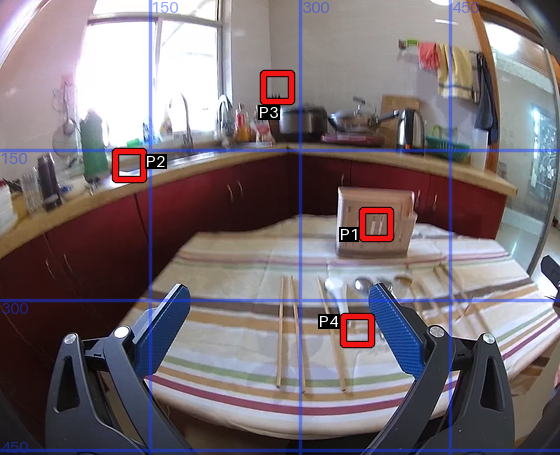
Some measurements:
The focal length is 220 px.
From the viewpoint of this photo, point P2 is 95.0 centimetres away.
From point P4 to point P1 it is 23.2 centimetres.
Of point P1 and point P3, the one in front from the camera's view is point P1.
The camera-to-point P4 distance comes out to 29.7 centimetres.
